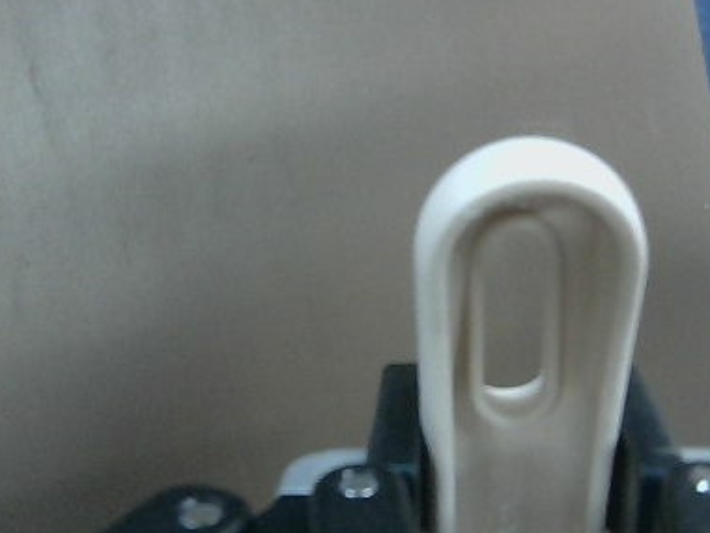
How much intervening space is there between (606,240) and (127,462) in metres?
0.161

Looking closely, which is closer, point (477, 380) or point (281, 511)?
point (281, 511)

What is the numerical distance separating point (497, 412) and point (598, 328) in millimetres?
28

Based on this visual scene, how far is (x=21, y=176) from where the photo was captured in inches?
9.26

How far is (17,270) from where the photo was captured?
0.781 feet

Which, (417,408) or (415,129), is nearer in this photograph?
(417,408)

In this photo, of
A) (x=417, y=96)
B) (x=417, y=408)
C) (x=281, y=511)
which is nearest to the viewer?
(x=281, y=511)

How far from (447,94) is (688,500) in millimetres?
149

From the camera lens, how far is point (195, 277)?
237mm

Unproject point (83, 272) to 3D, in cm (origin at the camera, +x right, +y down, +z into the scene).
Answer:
(-7.1, 0.1, 23.8)

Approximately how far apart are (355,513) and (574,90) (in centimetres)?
15.8

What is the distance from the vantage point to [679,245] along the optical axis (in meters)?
0.233

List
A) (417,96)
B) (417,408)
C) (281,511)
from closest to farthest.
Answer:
(281,511) → (417,408) → (417,96)

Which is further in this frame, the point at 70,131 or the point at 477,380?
the point at 70,131

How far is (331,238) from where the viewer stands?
235mm

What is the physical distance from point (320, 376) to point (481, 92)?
89 millimetres

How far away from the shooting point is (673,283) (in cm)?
23.4

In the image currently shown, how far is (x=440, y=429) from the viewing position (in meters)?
0.135

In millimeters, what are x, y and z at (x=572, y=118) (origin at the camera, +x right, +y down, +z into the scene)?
(59, -40, 229)

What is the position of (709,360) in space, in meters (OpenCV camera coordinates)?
(0.099, 0.026, 0.236)

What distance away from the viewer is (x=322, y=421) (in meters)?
0.240

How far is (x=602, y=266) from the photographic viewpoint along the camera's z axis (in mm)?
131
